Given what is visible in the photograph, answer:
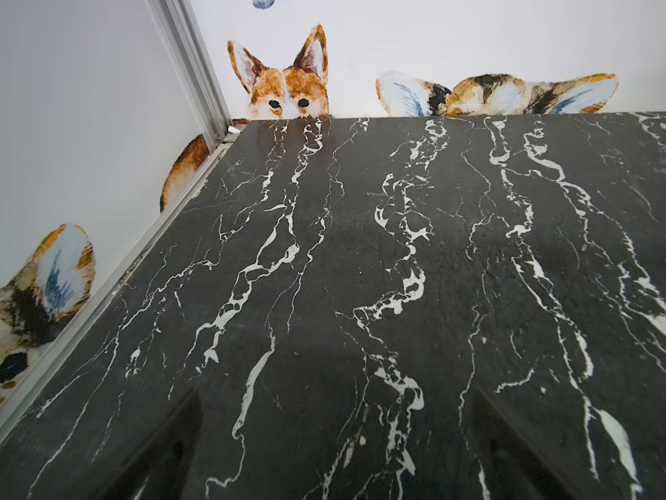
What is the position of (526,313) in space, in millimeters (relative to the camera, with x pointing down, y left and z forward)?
(39, -128, 183)

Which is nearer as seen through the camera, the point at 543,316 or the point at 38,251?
the point at 543,316

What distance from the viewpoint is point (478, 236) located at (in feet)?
0.751

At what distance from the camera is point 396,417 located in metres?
0.156

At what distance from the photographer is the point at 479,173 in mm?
279

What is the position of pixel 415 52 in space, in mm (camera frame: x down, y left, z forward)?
(-229, -102, 339)

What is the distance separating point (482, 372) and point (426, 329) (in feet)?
0.125

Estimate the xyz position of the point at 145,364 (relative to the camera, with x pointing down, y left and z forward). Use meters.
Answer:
(0.073, 0.128, 0.194)

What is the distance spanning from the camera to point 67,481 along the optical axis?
0.514ft

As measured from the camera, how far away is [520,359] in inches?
6.52

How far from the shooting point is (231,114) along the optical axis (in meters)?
0.438

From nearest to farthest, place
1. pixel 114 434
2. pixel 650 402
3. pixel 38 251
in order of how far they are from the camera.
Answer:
pixel 650 402
pixel 114 434
pixel 38 251

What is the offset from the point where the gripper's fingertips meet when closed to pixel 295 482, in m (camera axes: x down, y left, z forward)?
(0.061, 0.021, 0.047)

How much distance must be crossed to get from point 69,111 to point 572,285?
44.7cm

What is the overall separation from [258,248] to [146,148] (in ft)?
0.709

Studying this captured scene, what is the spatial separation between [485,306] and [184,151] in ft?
1.347

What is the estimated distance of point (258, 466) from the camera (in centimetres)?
15.0

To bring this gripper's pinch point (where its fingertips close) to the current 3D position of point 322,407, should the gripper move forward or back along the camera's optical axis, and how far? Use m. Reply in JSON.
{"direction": "forward", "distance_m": 0.067}

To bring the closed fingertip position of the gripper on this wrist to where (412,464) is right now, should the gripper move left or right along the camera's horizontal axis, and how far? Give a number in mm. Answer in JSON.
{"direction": "right", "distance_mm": 39}

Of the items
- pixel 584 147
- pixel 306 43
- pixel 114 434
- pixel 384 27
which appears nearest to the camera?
pixel 114 434

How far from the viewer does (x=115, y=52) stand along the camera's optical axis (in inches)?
11.75

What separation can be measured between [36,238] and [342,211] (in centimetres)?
27.3

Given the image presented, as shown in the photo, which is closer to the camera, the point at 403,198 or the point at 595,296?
the point at 595,296

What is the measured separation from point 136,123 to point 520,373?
1.411ft

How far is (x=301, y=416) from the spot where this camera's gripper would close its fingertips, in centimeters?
8.0

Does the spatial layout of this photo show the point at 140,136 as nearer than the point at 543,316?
No

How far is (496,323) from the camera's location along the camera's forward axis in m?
0.181
